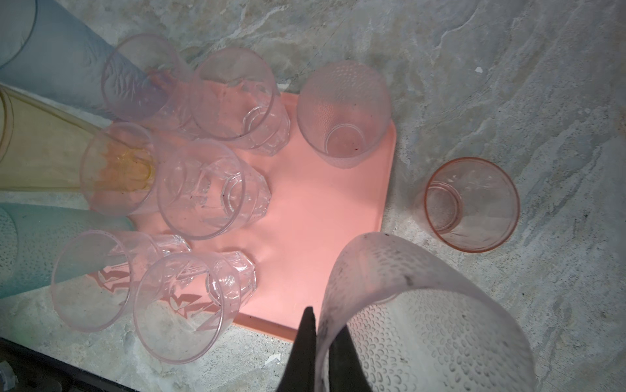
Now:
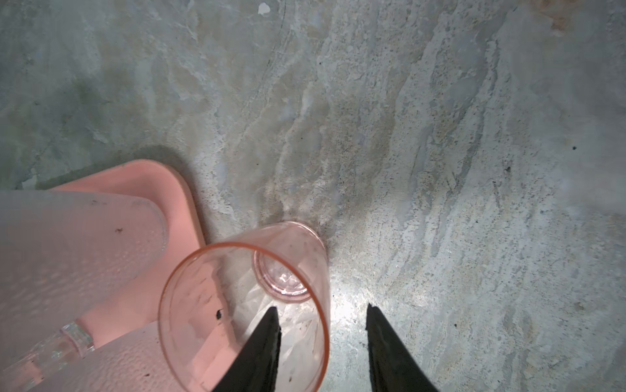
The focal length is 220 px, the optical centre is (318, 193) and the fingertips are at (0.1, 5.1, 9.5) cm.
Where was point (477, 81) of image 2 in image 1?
[584, 162]
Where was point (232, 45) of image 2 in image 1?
[452, 78]
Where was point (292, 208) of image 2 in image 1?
[448, 178]
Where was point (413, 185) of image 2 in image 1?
[527, 199]
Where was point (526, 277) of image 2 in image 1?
[577, 283]
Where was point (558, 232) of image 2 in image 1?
[603, 264]
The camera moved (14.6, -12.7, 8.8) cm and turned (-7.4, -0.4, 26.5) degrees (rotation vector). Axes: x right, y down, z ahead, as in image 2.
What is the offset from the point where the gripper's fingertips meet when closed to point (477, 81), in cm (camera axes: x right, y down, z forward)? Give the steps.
Match in image 1: (584, 162)
Lens distortion: small
With the camera's turn undone = (584, 162) rotated by (7.4, 0.4, -26.5) degrees = (554, 7)
Parallax in x = 554 − 477 = 77 px
Pixels from centre = 554 − 318 = 236 px
Depth = (focal length × move right − pixels from centre × move ahead) / parallax = (220 × 14.6 − 236 × 8.8) / 77 = (3212 − 2076.8) / 77 = 1135.2 / 77 = 14.7 cm
Right of the camera ≈ 10.6 cm
Down from the camera ≈ -7.0 cm
From the fingertips = (right, down, depth) − fingertips = (10.6, -7.0, 14.7) − (0.1, 5.1, 9.5) = (10.5, -12.1, 5.2) cm
Between the fingers? no
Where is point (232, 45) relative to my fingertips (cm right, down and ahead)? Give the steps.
Match in image 1: (452, 78)
Lens distortion: small
With the camera's turn undone = (452, 78) rotated by (7.4, 0.4, -26.5) degrees = (388, -16)
Parallax in x = 388 − 232 = 156 px
Pixels from centre = 388 − 318 = 70 px
Depth = (focal length × move right − pixels from centre × move ahead) / parallax = (220 × 14.6 − 70 × 8.8) / 156 = (3212 − 616) / 156 = 2596 / 156 = 16.6 cm
Right of the camera ≈ -6.5 cm
Down from the camera ≈ -10.4 cm
From the fingertips = (right, down, depth) − fingertips = (-6.5, -10.4, 16.6) − (0.1, 5.1, 9.5) = (-6.6, -15.5, 7.1) cm
Between the fingers? no
